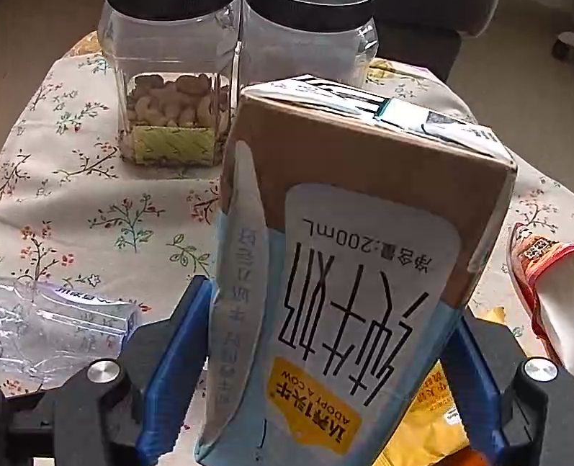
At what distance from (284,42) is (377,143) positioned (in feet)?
0.750

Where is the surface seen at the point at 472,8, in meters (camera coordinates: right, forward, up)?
(0.271, 0.550, 0.325)

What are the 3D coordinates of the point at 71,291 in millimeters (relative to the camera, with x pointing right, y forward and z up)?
(-148, 280, -43)

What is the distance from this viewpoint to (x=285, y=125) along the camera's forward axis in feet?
0.238

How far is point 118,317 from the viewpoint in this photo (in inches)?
10.40

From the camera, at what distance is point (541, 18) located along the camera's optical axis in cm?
119.7

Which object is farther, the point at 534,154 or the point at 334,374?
the point at 534,154

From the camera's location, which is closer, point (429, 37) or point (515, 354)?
point (515, 354)

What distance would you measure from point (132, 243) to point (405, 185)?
279 millimetres

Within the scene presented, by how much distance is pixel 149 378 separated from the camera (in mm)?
80

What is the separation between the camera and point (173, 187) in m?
0.328

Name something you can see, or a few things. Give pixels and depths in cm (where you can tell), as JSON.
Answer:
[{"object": "crushed clear bottle", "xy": [22, 318]}, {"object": "yellow wrapper", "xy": [425, 426], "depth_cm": 24.6}]

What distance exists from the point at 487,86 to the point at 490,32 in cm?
32.7

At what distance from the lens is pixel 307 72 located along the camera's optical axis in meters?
0.288

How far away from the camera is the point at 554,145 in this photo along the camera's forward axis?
33.92 inches

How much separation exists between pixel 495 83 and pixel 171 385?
3.614 feet

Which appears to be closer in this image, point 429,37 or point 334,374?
point 334,374

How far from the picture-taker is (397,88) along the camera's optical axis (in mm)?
432
